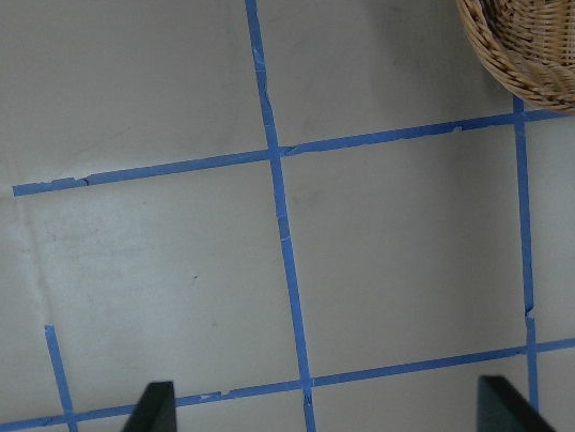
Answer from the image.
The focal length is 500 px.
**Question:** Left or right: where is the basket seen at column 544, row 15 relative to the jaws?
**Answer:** right

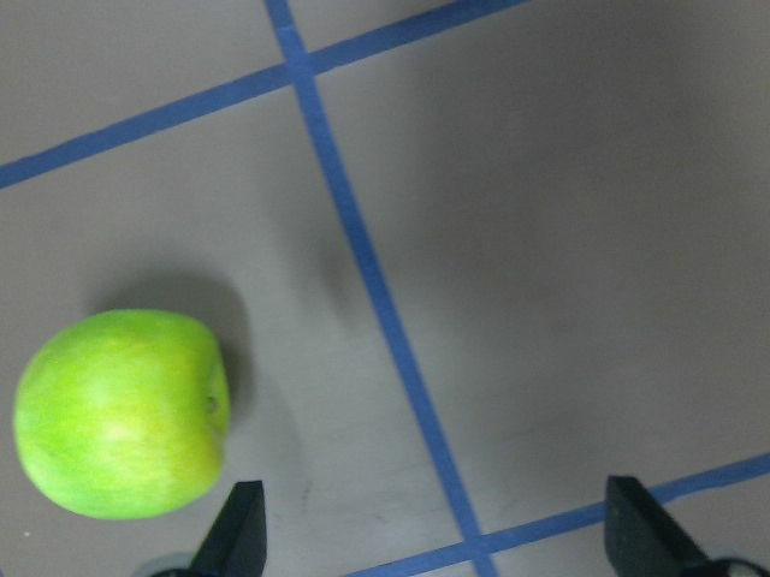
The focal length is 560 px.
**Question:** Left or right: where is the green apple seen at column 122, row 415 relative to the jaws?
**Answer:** left

